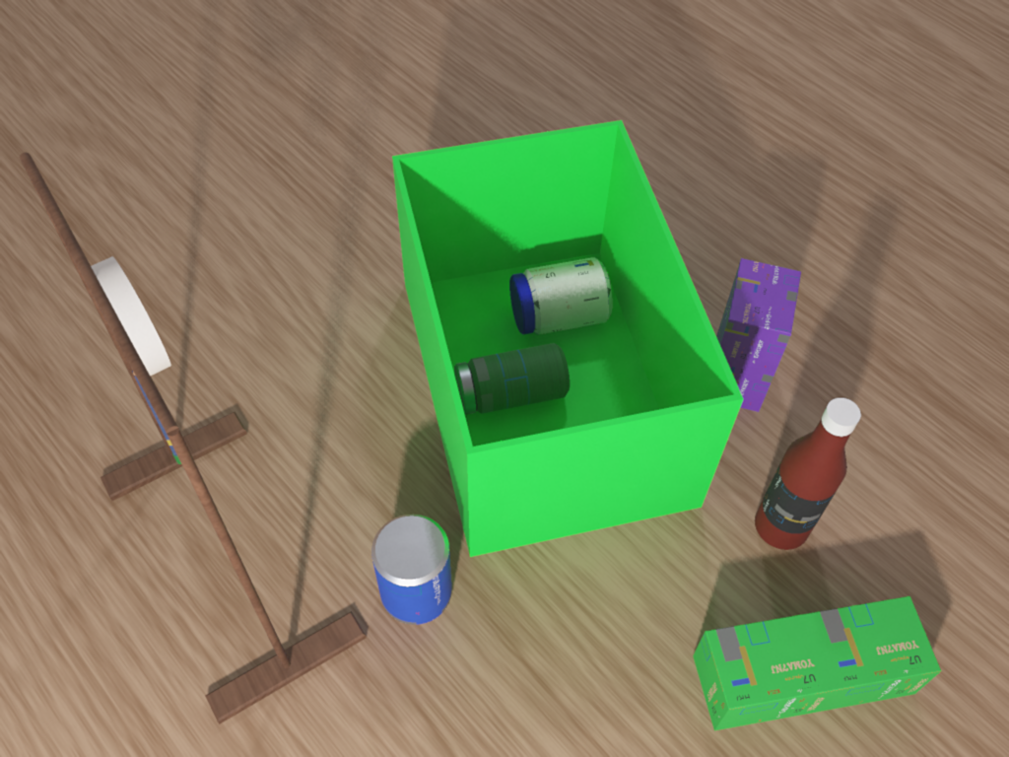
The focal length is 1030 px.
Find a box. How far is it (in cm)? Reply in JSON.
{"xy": [814, 662], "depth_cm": 96.3}
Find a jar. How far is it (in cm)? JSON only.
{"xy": [561, 297], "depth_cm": 119.8}
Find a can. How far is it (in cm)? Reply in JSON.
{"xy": [413, 569], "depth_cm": 96.8}
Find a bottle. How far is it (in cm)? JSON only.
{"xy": [807, 479], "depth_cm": 98.8}
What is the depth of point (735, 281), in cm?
112.7
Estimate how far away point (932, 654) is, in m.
0.969
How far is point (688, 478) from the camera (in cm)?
106.3
